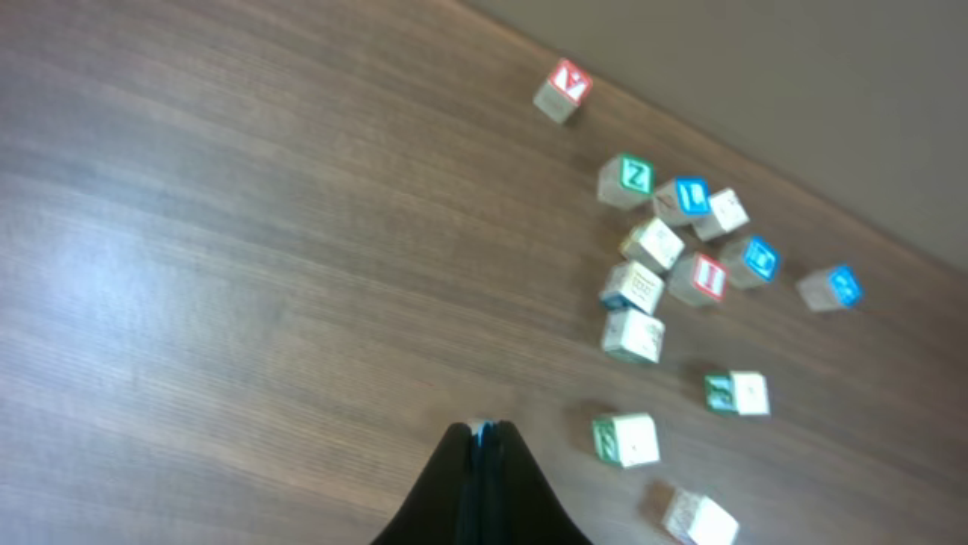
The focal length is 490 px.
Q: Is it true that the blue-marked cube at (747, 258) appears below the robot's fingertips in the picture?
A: No
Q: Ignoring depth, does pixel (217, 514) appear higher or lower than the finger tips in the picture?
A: Lower
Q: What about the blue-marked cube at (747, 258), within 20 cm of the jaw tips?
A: No
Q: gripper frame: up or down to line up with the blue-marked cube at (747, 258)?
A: Down
